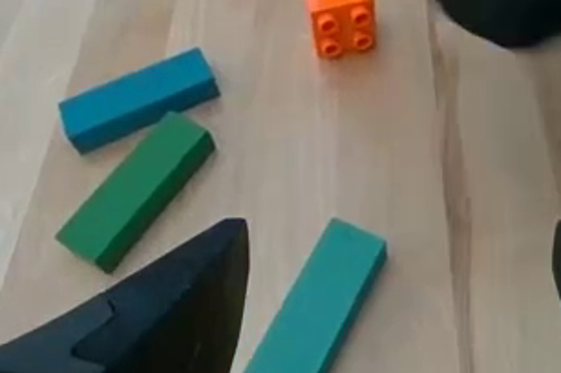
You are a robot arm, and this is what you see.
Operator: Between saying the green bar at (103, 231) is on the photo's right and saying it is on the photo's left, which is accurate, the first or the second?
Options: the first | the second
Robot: the second
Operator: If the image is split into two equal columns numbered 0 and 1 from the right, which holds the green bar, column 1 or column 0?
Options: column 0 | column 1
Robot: column 1
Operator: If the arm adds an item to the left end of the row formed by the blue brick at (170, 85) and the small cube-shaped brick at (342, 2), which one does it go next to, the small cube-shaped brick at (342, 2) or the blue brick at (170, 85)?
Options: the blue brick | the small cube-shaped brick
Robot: the blue brick
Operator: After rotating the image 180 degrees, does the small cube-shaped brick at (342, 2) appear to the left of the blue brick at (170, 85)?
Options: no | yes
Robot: yes
